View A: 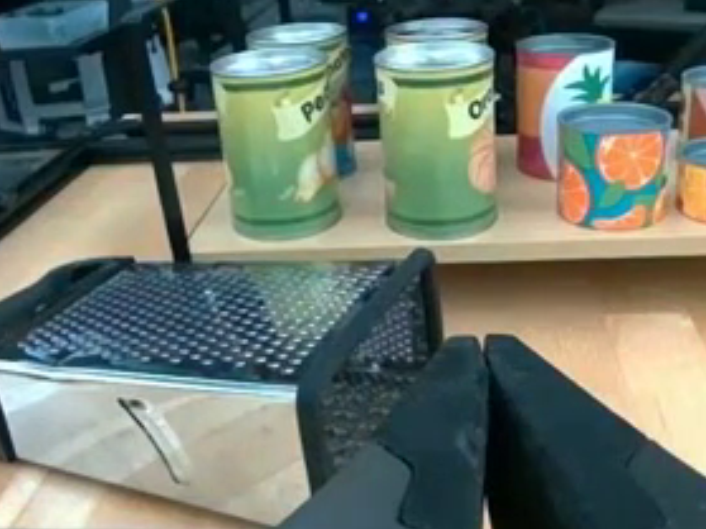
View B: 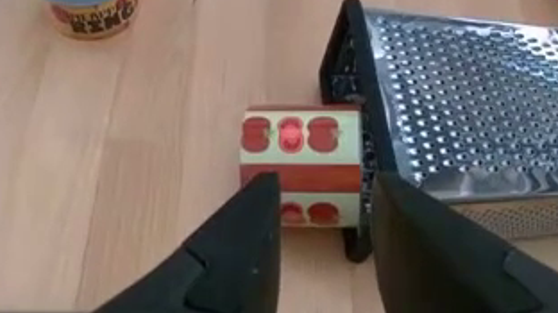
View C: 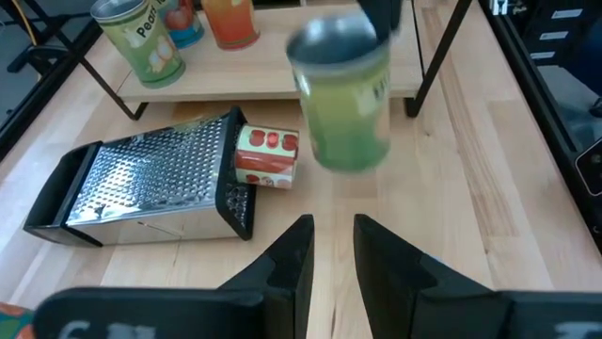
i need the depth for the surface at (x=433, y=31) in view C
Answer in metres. ~0.474m
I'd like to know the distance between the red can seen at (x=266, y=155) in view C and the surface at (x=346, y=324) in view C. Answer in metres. ~0.167m
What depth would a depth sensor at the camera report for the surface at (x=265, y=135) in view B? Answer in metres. ~0.281m
